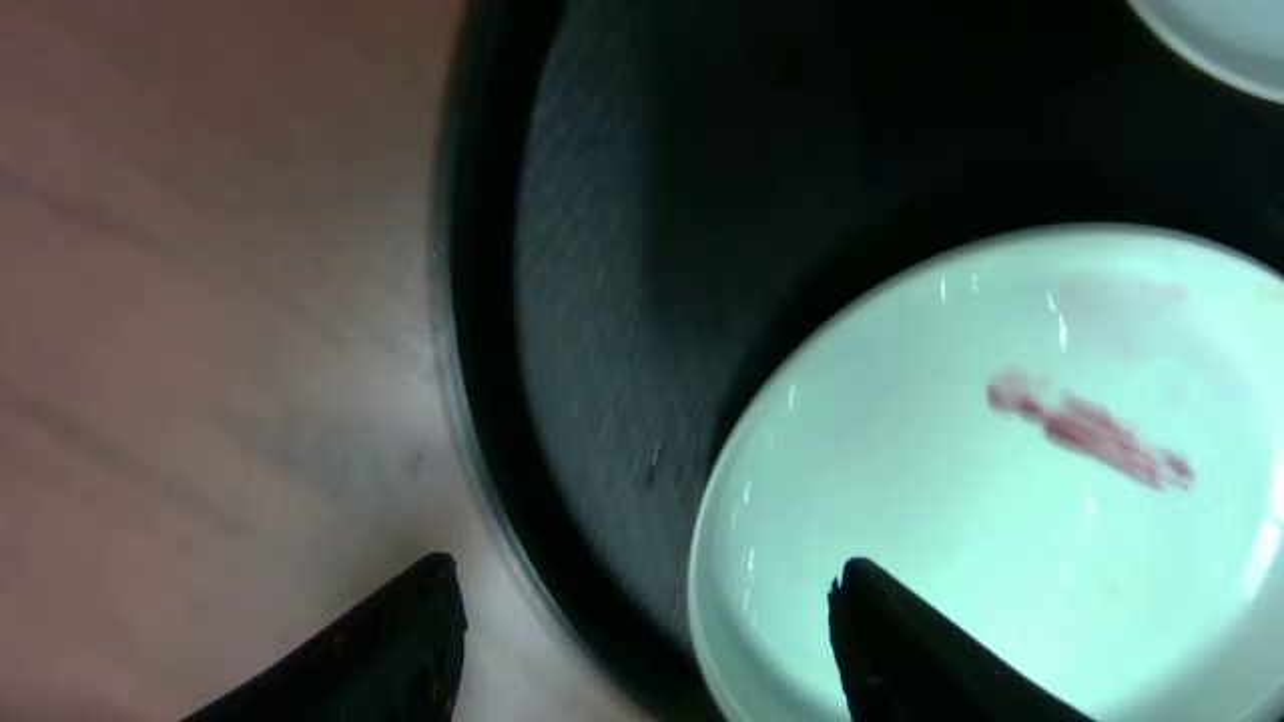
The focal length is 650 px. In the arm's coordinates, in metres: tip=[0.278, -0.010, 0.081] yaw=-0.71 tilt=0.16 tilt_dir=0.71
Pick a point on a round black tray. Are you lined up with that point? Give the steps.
Round black tray: at (719, 157)
Spot straight below the gripper: (636, 392)
Offset right in the picture ≈ 0.020 m
Offset up in the picture ≈ 0.061 m
Picture right, in the arm's axes = (cos(yaw), sin(yaw)) = (cos(-0.71), sin(-0.71)) = (0.758, -0.652)
Picture up, in the arm's axes = (-sin(yaw), cos(yaw)) = (0.652, 0.758)
Move = offset right · picture right + offset up · picture up = 0.020 · (0.758, -0.652) + 0.061 · (0.652, 0.758) = (0.055, 0.033) m
Target = tip + move = (0.278, -0.010) + (0.055, 0.033) = (0.333, 0.023) m
Distance to move = √(0.055² + 0.033²) = 0.064 m
Lined up (within 0.02 m)? 0.064 ≥ 0.02, so no
